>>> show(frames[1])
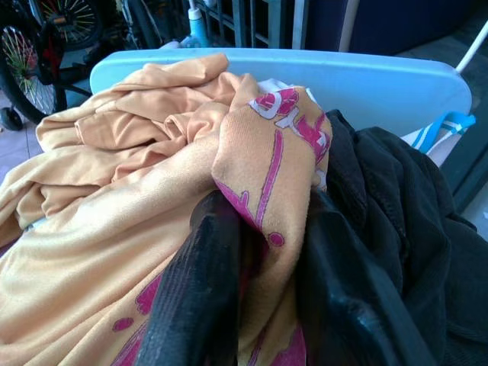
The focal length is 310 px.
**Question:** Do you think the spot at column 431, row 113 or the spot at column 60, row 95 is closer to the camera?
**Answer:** The spot at column 431, row 113

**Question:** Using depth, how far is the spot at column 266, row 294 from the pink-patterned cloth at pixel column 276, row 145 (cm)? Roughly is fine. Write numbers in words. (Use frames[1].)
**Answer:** Four centimetres

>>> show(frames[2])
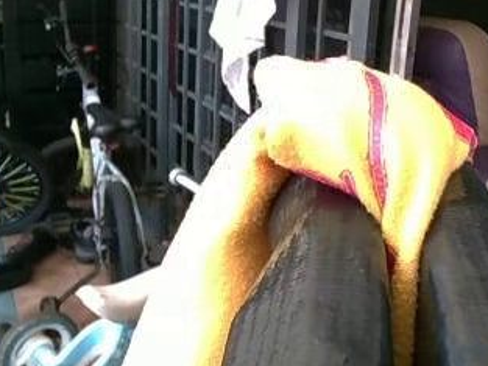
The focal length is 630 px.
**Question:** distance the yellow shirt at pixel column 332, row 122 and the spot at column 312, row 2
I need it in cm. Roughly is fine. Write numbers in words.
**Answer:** One hundred twenty-eight centimetres

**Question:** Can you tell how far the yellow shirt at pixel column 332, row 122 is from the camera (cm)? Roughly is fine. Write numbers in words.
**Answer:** Eight centimetres

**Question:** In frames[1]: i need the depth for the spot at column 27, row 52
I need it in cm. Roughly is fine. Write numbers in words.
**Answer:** One hundred seven centimetres

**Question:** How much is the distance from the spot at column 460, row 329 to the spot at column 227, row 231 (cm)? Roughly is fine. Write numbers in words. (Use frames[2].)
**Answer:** Four centimetres

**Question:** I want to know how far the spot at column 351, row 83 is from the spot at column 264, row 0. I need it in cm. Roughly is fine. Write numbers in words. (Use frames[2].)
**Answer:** One hundred twenty-three centimetres

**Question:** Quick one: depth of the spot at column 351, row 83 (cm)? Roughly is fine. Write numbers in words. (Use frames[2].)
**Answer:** Eight centimetres

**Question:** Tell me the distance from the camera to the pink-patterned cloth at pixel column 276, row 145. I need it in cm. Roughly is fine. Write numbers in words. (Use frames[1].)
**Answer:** Eight centimetres

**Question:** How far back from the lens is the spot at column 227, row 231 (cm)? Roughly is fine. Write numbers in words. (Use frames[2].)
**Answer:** Nine centimetres

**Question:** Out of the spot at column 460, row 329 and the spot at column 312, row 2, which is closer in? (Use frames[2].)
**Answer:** The spot at column 460, row 329

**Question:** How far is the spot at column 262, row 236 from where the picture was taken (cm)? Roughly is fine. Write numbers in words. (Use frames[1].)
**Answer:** Seven centimetres

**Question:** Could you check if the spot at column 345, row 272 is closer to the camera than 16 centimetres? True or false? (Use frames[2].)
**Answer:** True

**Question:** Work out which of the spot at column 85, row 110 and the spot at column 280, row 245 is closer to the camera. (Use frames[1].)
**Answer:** The spot at column 280, row 245

